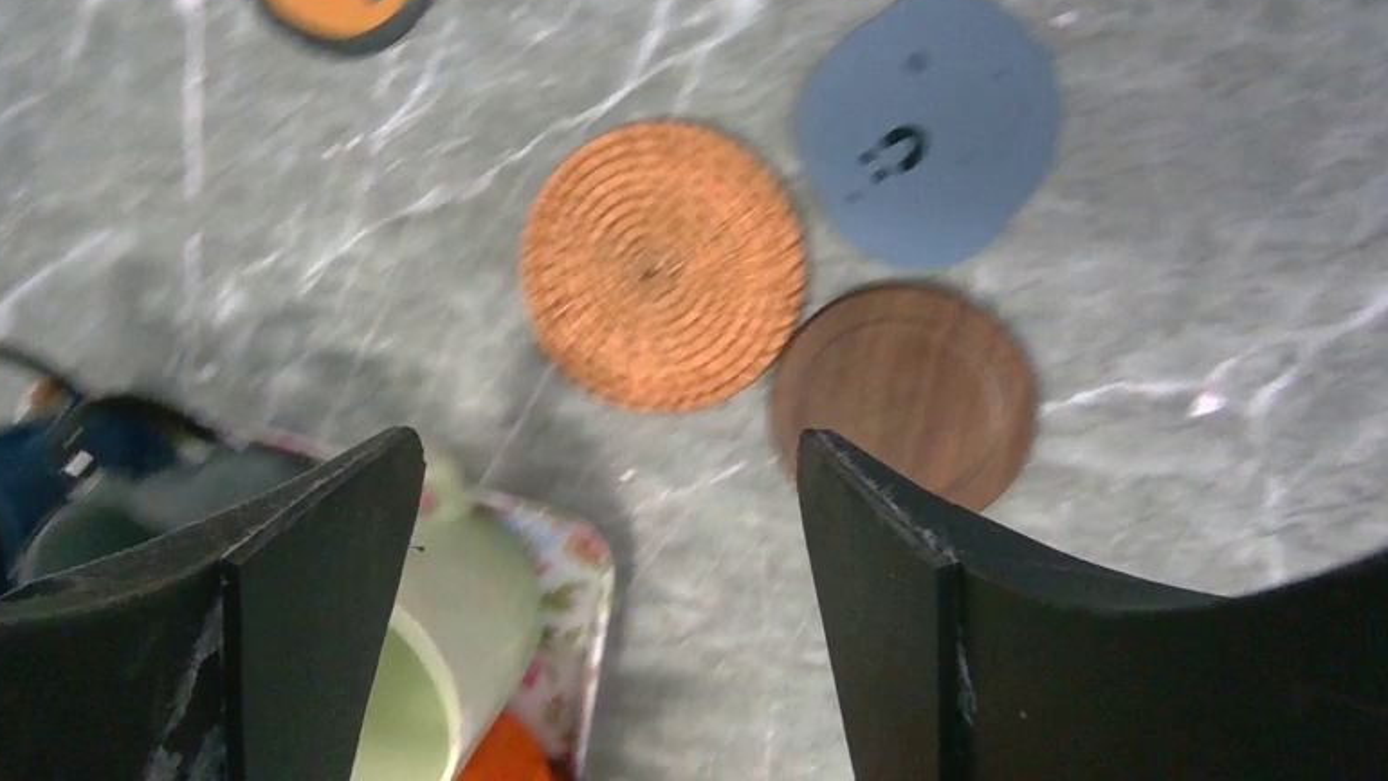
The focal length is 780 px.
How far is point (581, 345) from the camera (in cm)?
30.3
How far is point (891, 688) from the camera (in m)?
0.094
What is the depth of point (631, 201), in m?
0.289
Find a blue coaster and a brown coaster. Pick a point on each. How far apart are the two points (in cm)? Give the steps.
Blue coaster: at (929, 121), depth ≈ 26.3 cm
Brown coaster: at (664, 238), depth ≈ 28.8 cm
Difference in the image plane ≈ 9.6 cm
Depth difference = 28.8 − 26.3 = 2.5 cm
Straight-line distance = √(difference in the image plane² + depth difference²) = √(9.6² + 2.5²) = 9.9 cm
